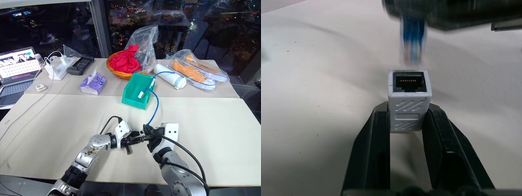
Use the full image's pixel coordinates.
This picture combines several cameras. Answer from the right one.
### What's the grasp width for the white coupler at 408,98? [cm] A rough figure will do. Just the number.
2

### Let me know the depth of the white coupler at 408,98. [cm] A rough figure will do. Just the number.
8

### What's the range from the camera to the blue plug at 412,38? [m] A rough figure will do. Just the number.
0.07

